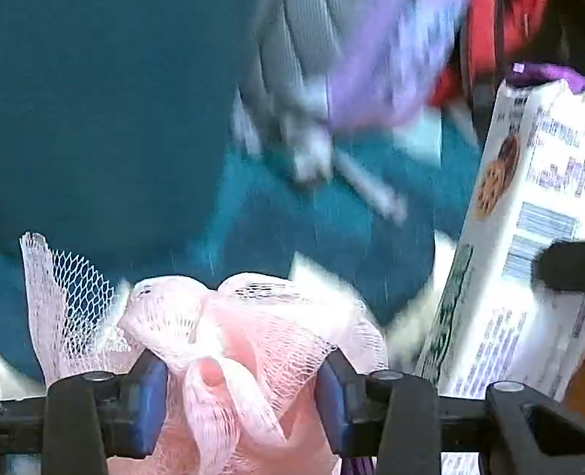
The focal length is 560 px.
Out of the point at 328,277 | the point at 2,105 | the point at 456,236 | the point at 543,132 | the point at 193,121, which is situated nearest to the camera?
the point at 543,132

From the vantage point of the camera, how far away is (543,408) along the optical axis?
0.290 ft

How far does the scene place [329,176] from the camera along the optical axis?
0.516 metres

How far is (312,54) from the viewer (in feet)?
1.703

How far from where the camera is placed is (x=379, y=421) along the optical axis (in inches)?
3.94

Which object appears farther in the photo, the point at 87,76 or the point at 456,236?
the point at 456,236

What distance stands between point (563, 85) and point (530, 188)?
0.054 meters

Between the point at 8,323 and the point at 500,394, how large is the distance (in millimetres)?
372

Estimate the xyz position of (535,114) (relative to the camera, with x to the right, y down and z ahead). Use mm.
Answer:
(111, -55, 232)

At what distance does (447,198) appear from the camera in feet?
1.908

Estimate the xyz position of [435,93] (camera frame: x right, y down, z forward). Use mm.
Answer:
(179, -177, 660)

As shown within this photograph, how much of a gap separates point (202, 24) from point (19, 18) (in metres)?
0.107

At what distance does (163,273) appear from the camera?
0.438m

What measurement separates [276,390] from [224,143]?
30.2 centimetres

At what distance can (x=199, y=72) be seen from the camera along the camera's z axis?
0.338 metres

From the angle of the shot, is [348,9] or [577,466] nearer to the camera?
[577,466]

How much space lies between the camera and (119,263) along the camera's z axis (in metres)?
0.434

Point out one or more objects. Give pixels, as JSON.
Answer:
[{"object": "crumpled pink mesh net", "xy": [247, 354]}]
